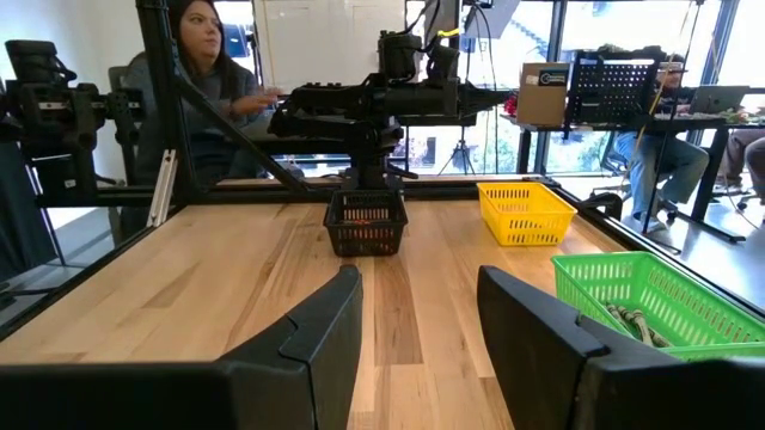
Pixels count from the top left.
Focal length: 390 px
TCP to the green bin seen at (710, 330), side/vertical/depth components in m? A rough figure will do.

0.27 m to the right, 0.15 m down, 0.18 m forward

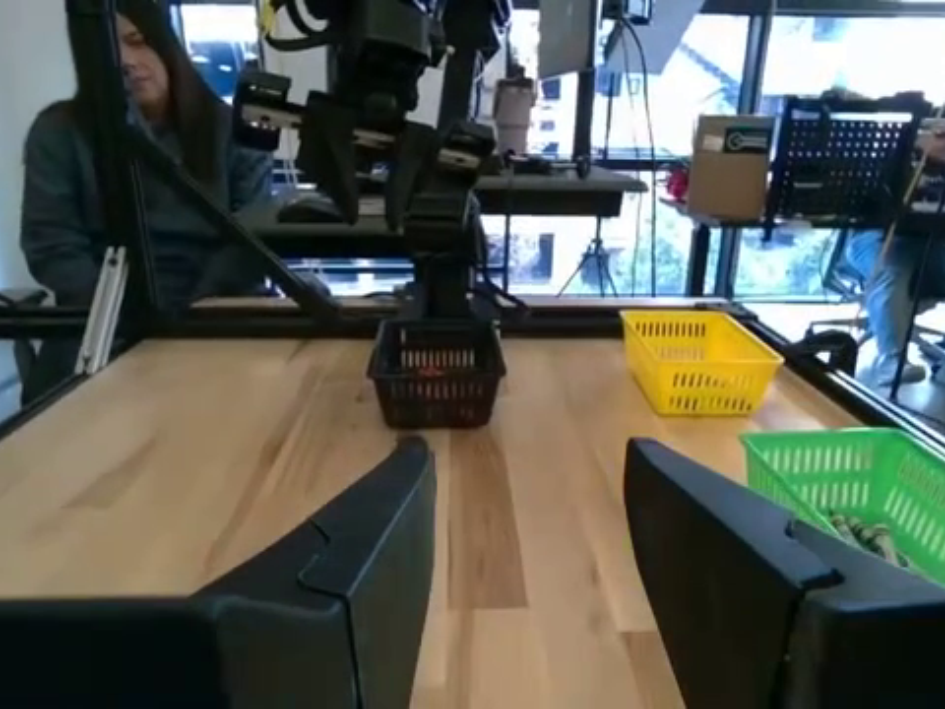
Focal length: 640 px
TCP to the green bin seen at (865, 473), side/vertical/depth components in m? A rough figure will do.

0.24 m to the right, 0.16 m down, 0.27 m forward

